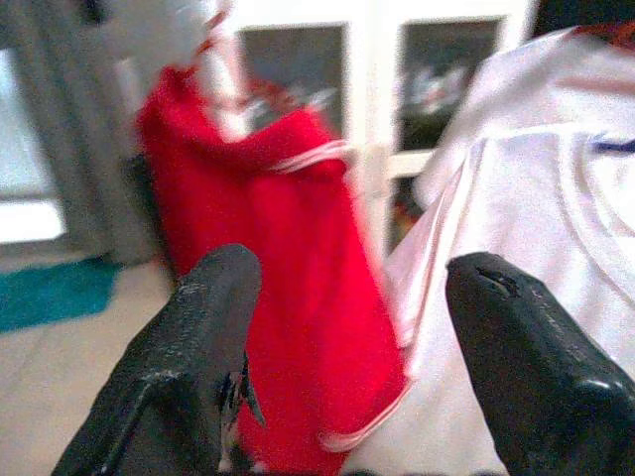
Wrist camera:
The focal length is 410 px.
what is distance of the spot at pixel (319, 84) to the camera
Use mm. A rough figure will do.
As far as I can tell, the spot at pixel (319, 84) is 958 millimetres from the camera.
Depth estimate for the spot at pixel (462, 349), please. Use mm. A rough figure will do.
The spot at pixel (462, 349) sits 92 millimetres from the camera.
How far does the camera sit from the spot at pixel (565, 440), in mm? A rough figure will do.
The range from the camera to the spot at pixel (565, 440) is 61 millimetres.
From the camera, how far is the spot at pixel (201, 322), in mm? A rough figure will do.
In camera coordinates, the spot at pixel (201, 322) has a depth of 67 millimetres.
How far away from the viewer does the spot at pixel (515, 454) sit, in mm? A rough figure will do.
From the lens, the spot at pixel (515, 454) is about 71 millimetres away.
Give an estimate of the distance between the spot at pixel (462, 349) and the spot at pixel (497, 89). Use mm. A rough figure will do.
The segment joining the spot at pixel (462, 349) and the spot at pixel (497, 89) has a length of 532 millimetres.
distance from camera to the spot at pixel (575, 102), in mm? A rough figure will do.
The camera sees the spot at pixel (575, 102) at a depth of 495 millimetres.
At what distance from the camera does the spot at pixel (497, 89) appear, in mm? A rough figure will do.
The camera is separated from the spot at pixel (497, 89) by 529 millimetres.
